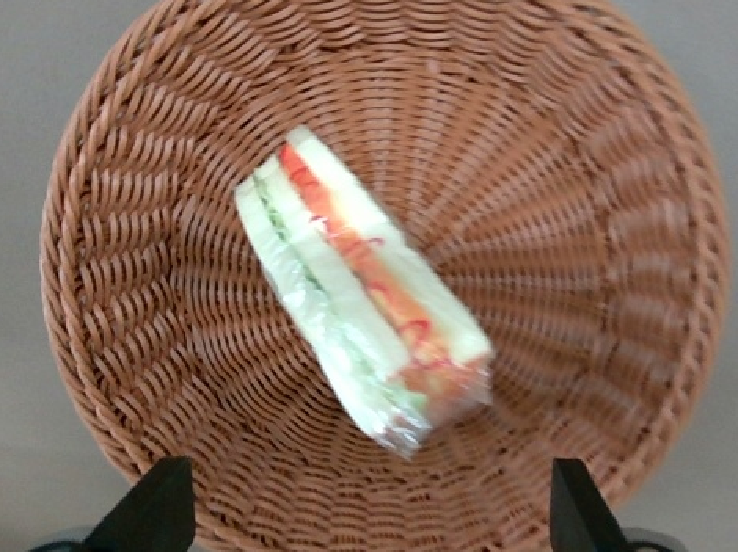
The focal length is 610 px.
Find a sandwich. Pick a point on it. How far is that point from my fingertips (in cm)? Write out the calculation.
Where the fingertips would meet: at (376, 468), depth ≈ 16.3 cm
Sandwich: at (363, 289), depth ≈ 21.3 cm
Ahead = object depth - fingertip depth = 21.3 - 16.3 = 5.0 cm
Right of the fingertips ≈ -0.8 cm
Down from the fingertips ≈ -4.7 cm
Total distance = sqrt(ahead^2 + right^2 + down^2) = sqrt(5.0^2 + (-0.8)^2 + (-4.7)^2) = 6.9 cm
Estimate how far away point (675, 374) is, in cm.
26.7
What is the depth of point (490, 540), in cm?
28.8
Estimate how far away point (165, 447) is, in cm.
28.3
